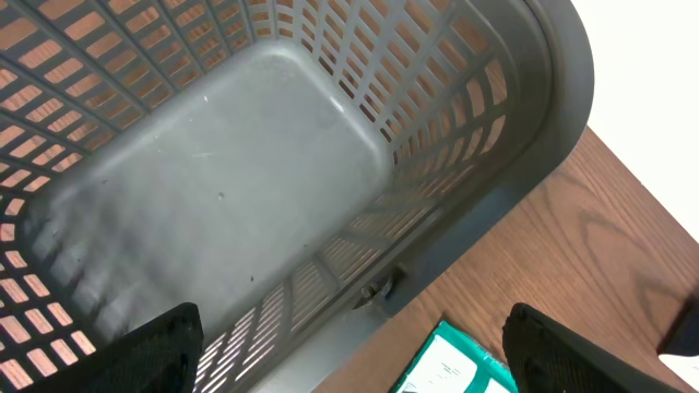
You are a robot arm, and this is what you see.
Where is the green packet relative to my fingertips, in my own frame, in inches? Return JSON. Positive means right and down and forward.

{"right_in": 4.6, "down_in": 11.2, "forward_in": 8.2}

How much more must the gripper move forward for its fingers to be level with the grey basket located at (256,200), in inches? Return JSON.

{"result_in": 11.5}

Sideways adjustment for the grey basket, in inches? Return JSON. Use signs: + is right.

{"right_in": -4.3}

